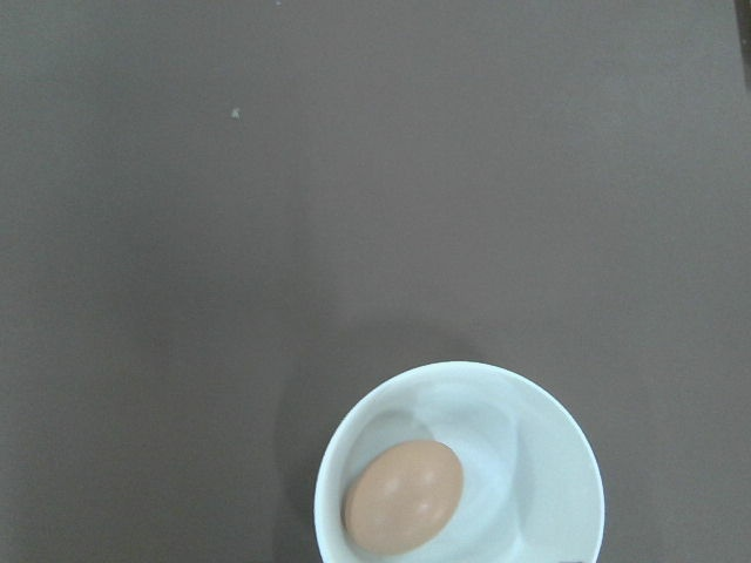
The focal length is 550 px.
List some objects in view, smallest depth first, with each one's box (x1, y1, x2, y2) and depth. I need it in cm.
- brown egg: [344, 440, 464, 555], 21.0 cm
- white bowl: [314, 361, 604, 563], 21.2 cm

